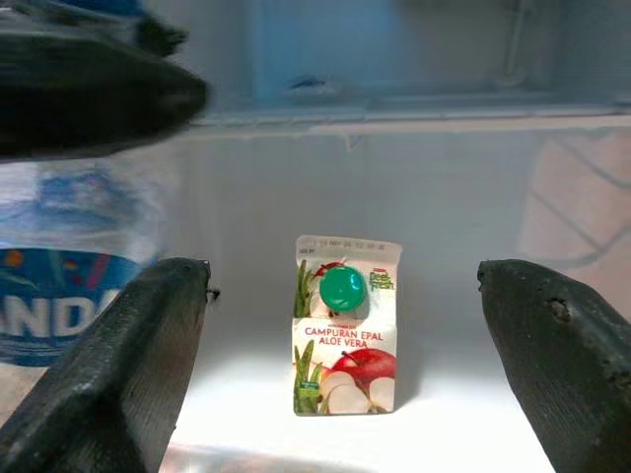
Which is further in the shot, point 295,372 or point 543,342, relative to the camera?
point 295,372

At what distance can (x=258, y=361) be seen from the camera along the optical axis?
0.313 meters

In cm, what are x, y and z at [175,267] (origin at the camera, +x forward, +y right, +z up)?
(8.4, -3.0, -0.7)

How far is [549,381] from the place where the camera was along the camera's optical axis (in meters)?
0.072

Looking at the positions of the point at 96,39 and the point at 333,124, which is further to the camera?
the point at 333,124

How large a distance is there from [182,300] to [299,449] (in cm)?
20.1

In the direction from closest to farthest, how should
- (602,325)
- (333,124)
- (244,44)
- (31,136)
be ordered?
(602,325) → (31,136) → (333,124) → (244,44)

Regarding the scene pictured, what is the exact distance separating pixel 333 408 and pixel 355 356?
0.041 m

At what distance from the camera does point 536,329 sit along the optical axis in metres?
0.075

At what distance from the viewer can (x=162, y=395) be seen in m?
0.069

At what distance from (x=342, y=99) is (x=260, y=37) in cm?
15.1

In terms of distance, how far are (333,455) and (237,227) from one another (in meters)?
0.207

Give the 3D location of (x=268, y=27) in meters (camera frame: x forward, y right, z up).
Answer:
(0.438, -0.054, 0.230)

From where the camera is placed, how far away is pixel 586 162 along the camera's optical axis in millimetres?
278

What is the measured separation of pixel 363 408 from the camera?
25.8cm

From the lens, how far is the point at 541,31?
37.9 centimetres

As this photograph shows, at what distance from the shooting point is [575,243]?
12.00 inches

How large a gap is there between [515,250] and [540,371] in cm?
27.2

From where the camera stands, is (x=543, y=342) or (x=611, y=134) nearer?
(x=543, y=342)

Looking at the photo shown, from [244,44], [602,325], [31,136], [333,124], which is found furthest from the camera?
[244,44]

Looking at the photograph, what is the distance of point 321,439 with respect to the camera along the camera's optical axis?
24.7 centimetres

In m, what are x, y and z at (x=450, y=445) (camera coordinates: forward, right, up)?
(0.233, 0.078, -0.124)

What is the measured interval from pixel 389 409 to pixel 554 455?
0.656 ft
